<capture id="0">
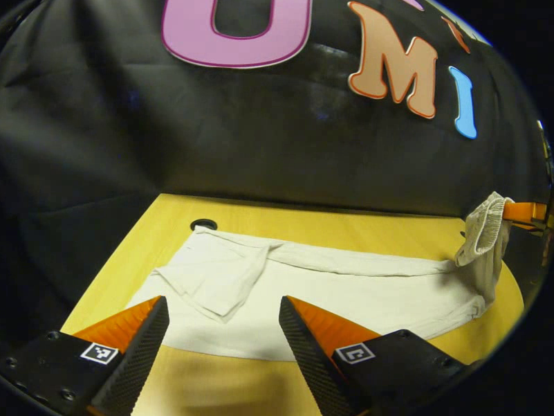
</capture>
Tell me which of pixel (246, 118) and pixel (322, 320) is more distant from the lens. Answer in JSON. {"value": "pixel (246, 118)"}
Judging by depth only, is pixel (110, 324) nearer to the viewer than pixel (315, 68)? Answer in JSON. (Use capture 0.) {"value": true}
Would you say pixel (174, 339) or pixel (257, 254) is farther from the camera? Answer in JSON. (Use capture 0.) {"value": "pixel (257, 254)"}
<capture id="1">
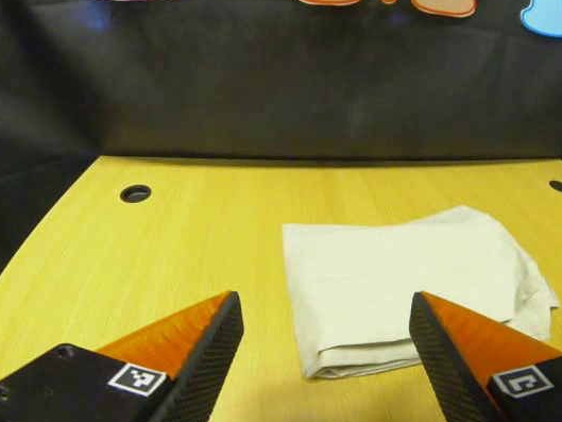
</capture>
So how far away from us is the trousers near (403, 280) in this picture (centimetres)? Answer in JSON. {"value_cm": 32.1}
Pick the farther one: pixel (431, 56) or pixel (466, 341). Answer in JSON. {"value": "pixel (431, 56)"}
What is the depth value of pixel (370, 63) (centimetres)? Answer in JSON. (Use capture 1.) {"value_cm": 47.4}
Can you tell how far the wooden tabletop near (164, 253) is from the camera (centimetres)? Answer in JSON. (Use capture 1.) {"value_cm": 44.4}
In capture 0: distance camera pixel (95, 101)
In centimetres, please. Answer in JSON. {"value_cm": 16.6}
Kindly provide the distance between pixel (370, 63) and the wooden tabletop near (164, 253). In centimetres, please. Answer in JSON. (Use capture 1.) {"value_cm": 44.6}
